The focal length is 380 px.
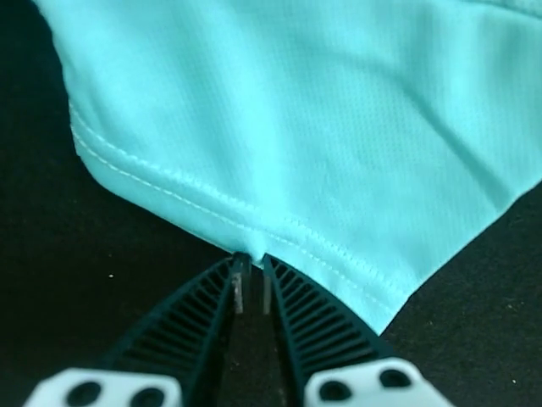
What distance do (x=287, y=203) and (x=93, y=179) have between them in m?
0.07

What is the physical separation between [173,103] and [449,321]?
13.1 cm

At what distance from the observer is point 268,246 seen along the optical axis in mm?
133

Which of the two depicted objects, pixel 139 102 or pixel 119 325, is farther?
pixel 119 325

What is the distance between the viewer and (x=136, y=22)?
0.350ft

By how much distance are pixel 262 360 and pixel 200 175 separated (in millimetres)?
88

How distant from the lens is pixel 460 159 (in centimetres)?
12.6

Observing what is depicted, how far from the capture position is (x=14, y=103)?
12.3 centimetres

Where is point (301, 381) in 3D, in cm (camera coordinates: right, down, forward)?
(0.7, 3.7, 7.7)

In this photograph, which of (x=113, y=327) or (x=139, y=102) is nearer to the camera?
(x=139, y=102)

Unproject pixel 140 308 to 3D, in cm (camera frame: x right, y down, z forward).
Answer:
(-5.1, 4.4, 15.4)

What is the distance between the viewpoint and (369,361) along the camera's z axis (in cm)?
8.3

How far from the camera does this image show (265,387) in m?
0.17

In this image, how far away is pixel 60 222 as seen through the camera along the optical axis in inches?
5.52

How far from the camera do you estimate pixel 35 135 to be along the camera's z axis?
127mm

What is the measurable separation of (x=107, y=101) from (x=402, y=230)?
104mm

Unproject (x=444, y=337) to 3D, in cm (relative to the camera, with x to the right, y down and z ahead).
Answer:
(7.1, 5.6, 15.5)

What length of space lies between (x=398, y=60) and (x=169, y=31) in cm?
6.9

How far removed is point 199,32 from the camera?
10.9 centimetres

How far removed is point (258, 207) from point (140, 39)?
6.1 centimetres
